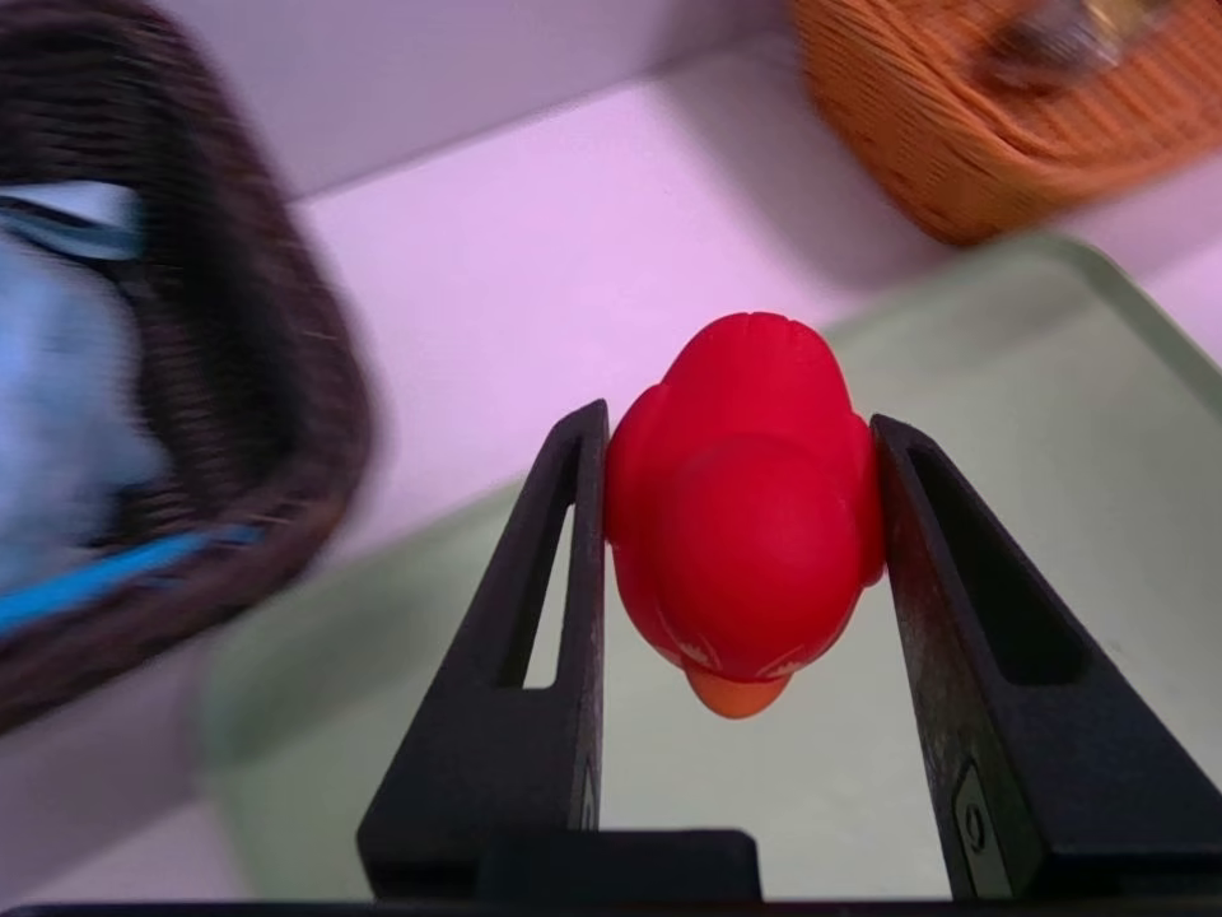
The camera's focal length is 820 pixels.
**To push the orange basket seen at (985, 154) off the farther of the photo's left and right edges, which side of it do I poke, left or right?**
Right

**Which half of a non-mirrored copy of this photo contains the part of the orange basket seen at (985, 154), right or left?**
Right

